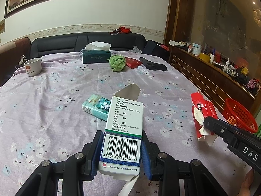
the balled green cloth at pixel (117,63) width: 6.8 cm
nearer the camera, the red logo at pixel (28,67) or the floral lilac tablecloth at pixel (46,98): the floral lilac tablecloth
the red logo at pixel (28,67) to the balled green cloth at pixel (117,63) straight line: 38.9 cm
